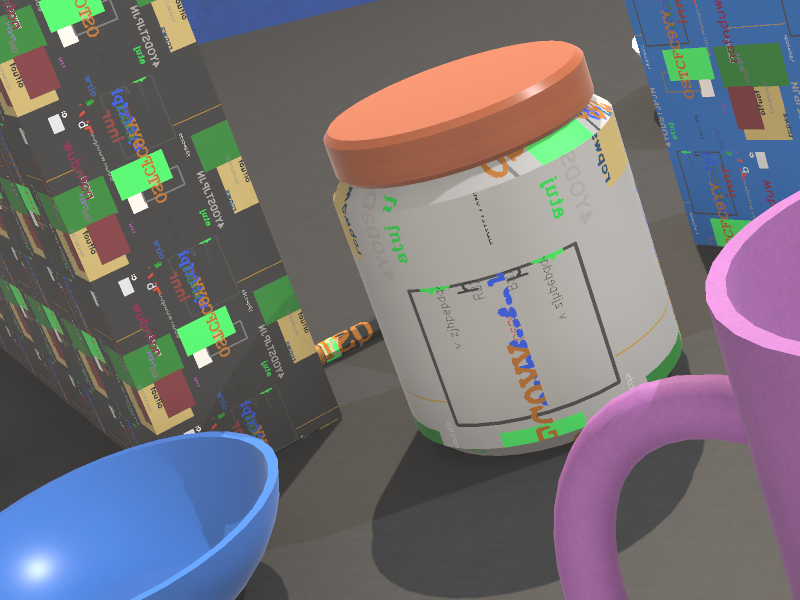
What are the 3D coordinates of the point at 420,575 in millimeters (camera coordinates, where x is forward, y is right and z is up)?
(403, 5, -73)

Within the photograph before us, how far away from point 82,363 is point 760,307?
1.183ft

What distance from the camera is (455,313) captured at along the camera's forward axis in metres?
0.429

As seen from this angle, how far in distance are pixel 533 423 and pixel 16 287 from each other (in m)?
0.260

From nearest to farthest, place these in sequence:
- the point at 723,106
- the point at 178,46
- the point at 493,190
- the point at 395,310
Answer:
the point at 493,190 < the point at 395,310 < the point at 178,46 < the point at 723,106

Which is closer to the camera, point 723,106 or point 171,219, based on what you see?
point 171,219

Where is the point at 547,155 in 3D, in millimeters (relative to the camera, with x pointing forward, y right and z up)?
(416, 40, 40)

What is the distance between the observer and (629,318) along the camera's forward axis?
43.7cm

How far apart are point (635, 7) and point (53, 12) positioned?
19.8 cm

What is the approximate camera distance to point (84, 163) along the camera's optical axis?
46.4 centimetres

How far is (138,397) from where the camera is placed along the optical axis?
1.598ft

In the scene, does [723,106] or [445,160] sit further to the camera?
[723,106]

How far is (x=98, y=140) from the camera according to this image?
46.5 centimetres

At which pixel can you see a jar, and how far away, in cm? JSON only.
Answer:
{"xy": [503, 247], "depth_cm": 41.8}

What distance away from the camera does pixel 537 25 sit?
3.364 feet

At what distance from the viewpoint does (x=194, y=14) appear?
4.073 m

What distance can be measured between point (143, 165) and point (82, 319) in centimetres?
6.8

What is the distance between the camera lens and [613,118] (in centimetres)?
44.1
